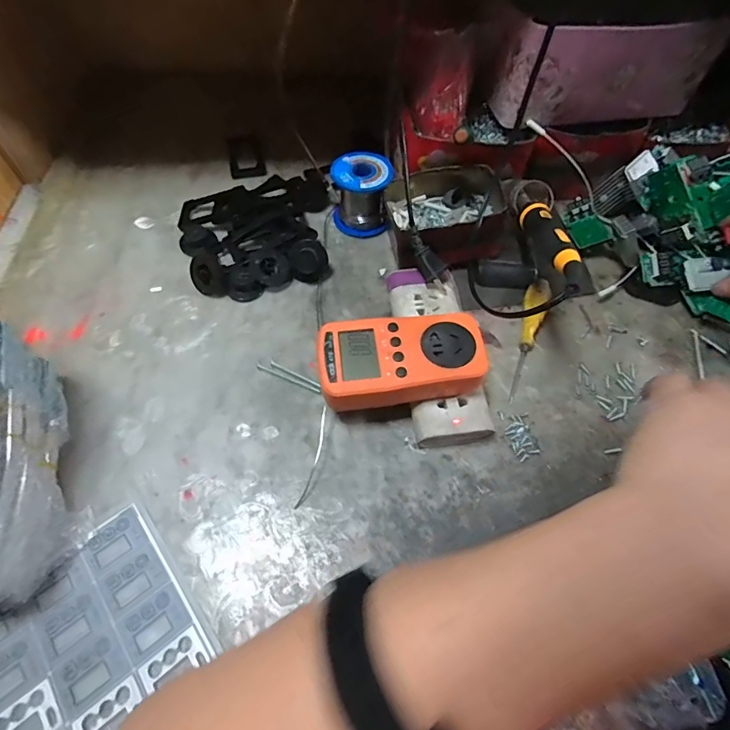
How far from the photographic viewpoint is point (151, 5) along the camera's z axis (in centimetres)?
56.7

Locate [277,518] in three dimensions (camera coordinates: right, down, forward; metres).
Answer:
(-0.066, 0.115, 0.328)

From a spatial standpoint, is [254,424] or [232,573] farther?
[254,424]

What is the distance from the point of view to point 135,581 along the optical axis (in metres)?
0.305

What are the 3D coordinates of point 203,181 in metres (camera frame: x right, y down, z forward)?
(-0.190, -0.217, 0.516)

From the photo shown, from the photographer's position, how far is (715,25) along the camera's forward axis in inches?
15.74

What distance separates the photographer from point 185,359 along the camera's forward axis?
396mm

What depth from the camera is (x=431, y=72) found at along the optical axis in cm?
41.0

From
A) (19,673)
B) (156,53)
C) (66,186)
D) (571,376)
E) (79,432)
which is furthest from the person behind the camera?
(156,53)

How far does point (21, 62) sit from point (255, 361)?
16.67 inches

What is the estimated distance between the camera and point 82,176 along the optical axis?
51.3 centimetres

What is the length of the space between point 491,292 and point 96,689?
1.430ft

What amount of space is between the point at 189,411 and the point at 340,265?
0.209 metres

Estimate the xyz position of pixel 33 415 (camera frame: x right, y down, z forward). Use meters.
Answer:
(-0.240, 0.037, 0.316)

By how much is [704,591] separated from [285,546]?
0.249m

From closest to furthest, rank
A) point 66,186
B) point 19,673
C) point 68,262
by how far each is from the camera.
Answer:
point 19,673 < point 68,262 < point 66,186

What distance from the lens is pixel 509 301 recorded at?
437 mm

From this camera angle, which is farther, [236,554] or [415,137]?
[415,137]

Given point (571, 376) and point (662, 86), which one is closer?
point (571, 376)

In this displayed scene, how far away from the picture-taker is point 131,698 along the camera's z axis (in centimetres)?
26.9

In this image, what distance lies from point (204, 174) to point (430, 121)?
0.893ft

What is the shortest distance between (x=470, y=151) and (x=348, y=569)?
393 mm

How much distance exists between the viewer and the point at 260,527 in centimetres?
32.5
